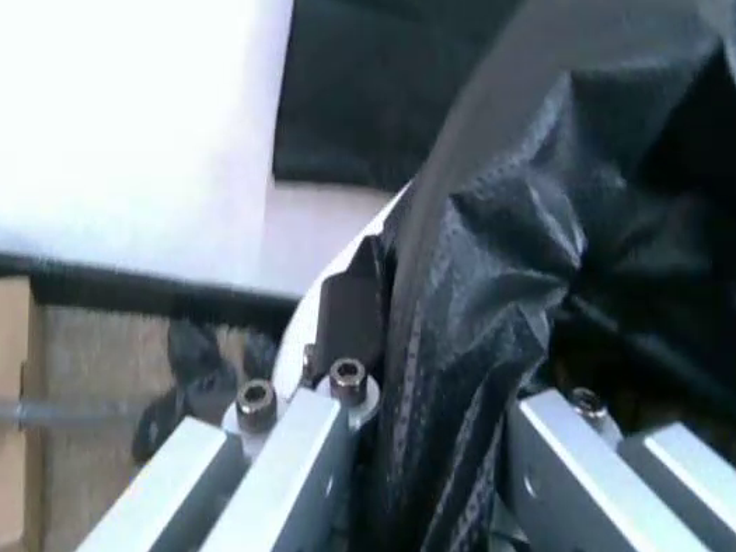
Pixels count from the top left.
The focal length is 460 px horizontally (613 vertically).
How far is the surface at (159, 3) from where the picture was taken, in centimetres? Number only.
30.5

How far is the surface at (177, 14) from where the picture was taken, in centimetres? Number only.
31.1

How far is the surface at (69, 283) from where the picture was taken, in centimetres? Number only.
45.7

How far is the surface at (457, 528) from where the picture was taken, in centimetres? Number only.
9.0

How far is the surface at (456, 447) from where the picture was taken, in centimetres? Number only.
9.0

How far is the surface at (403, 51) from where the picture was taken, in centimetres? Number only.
32.9

